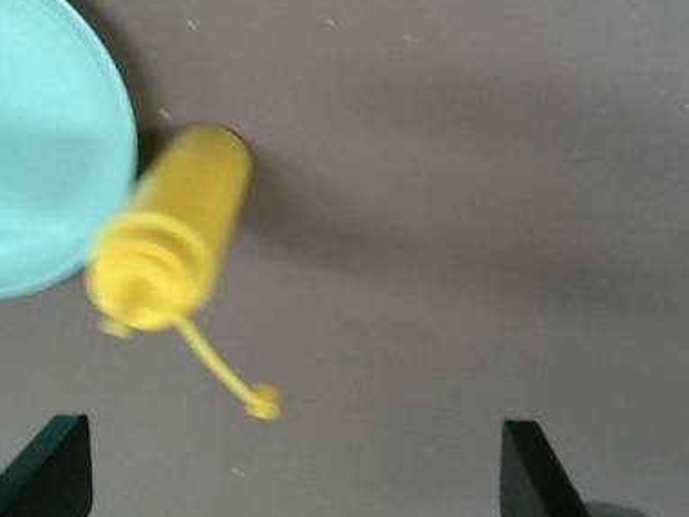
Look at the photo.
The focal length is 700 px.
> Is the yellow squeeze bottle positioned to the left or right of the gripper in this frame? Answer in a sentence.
The answer is left.
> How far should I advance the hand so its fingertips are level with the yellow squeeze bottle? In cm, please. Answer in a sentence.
I'd say 10 centimeters.
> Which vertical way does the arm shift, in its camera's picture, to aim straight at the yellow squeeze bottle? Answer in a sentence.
Head up to aim at the yellow squeeze bottle.
